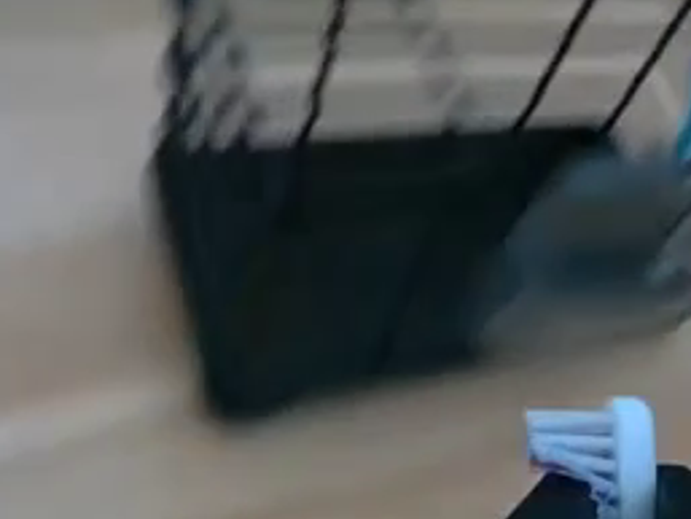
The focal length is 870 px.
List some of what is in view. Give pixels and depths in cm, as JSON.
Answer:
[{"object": "white toothbrush", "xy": [600, 469], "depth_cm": 9.5}, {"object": "basket", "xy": [396, 211], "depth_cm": 26.2}]

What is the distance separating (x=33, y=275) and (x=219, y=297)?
0.05m

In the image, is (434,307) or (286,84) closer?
(434,307)

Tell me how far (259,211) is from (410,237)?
42 mm

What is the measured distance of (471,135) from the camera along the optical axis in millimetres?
286

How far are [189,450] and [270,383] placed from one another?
26mm

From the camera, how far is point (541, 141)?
29.1 centimetres

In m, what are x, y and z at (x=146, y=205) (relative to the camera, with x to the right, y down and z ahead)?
(-0.054, -0.014, 0.264)

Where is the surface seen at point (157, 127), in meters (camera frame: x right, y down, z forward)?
(-0.053, -0.038, 0.280)

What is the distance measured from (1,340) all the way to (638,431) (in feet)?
0.59

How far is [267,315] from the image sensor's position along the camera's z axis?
232 millimetres

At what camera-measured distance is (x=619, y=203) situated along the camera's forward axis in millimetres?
176

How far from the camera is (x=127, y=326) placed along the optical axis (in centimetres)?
24.2

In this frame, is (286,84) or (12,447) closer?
(12,447)

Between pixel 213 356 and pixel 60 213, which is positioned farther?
pixel 60 213

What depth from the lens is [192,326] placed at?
0.24 m

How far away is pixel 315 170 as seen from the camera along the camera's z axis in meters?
0.26

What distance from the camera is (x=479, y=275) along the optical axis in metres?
0.19
